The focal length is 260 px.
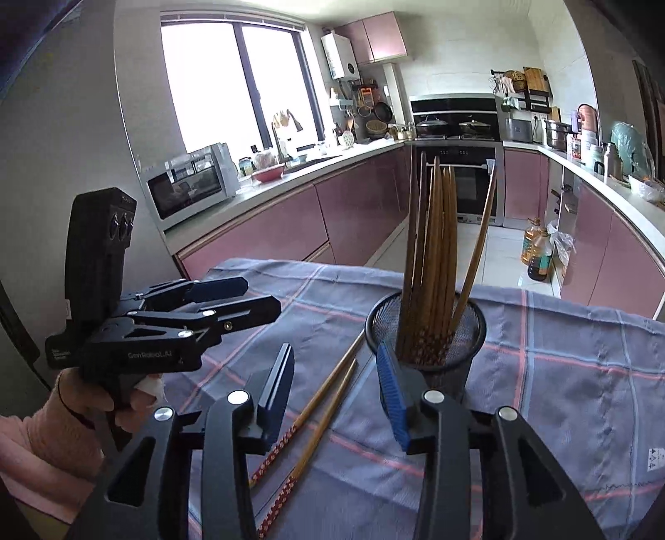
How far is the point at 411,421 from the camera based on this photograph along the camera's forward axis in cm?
7.0

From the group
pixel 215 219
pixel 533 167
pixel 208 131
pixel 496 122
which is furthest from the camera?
pixel 496 122

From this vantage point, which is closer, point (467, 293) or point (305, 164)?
point (467, 293)

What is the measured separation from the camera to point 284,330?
1.118 ft

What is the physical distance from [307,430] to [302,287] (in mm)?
246

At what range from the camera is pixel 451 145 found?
1765mm

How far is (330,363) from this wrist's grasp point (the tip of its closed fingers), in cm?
15.8

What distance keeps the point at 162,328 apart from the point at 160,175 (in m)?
0.90

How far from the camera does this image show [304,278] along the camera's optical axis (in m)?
0.44

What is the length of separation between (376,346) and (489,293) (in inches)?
8.51

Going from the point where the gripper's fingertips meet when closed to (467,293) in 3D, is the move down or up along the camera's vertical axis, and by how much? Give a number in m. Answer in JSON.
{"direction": "up", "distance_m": 0.032}

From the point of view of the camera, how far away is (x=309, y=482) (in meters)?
0.17

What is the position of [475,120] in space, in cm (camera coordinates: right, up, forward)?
(132.2, 155.8, 171.8)

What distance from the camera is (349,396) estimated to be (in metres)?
0.24

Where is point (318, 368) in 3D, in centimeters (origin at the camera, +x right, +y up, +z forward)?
(-1.6, -9.1, 27.7)

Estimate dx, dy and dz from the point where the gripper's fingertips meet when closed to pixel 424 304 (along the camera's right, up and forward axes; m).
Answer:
(0.070, 0.024, 0.061)

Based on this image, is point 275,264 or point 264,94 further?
point 264,94

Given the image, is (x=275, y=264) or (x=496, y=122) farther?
(x=496, y=122)

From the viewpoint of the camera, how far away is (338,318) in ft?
1.11

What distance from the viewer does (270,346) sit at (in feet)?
1.05

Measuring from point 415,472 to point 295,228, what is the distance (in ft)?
3.39

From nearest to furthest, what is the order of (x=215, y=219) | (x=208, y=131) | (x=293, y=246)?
(x=215, y=219) → (x=293, y=246) → (x=208, y=131)

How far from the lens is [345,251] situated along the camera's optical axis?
1457 mm

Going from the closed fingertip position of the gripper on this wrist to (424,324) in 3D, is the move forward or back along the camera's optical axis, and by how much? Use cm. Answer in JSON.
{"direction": "forward", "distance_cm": 6.0}

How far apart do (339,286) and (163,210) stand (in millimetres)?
784

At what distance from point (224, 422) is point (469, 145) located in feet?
7.68

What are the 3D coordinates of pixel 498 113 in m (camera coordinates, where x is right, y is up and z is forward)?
(1.570, 1.654, 1.609)
